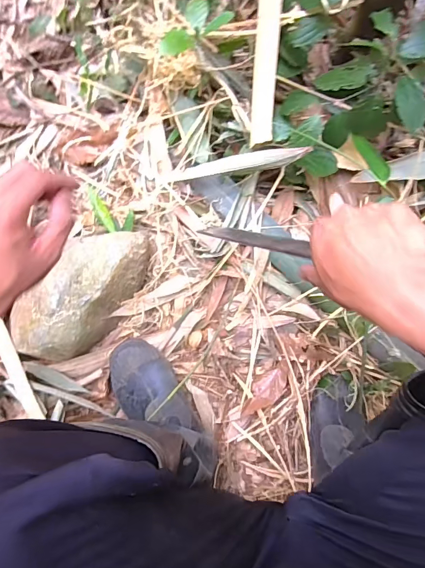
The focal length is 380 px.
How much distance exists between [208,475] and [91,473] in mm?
294

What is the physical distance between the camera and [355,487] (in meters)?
0.402

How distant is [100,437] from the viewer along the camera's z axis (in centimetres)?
32.3

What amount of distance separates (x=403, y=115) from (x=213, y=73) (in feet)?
0.942

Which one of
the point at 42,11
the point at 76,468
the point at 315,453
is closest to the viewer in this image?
the point at 76,468

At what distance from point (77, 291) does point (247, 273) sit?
10.89 inches

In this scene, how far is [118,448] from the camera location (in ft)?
1.071

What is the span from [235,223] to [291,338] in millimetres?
219

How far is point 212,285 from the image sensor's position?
2.200ft

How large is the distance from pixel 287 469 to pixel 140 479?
0.405 metres

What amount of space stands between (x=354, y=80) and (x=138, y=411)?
58.6 centimetres

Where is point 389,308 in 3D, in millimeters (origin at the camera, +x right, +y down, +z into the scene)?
(123, 17, 262)

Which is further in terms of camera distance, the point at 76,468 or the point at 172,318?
the point at 172,318

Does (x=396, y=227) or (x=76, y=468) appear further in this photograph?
(x=396, y=227)

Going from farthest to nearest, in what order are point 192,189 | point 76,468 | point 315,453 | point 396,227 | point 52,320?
point 192,189 → point 315,453 → point 52,320 → point 396,227 → point 76,468

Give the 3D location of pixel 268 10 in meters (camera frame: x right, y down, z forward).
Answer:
(0.076, -0.376, 0.508)

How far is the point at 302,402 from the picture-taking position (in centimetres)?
63.0

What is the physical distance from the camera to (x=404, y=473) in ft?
1.195

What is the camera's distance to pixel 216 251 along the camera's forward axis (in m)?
0.630

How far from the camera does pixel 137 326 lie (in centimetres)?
63.0

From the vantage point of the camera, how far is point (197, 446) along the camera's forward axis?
20.52 inches

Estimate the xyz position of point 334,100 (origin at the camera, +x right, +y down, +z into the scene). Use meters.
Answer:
(0.174, -0.261, 0.527)

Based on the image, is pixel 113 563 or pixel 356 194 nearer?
pixel 113 563
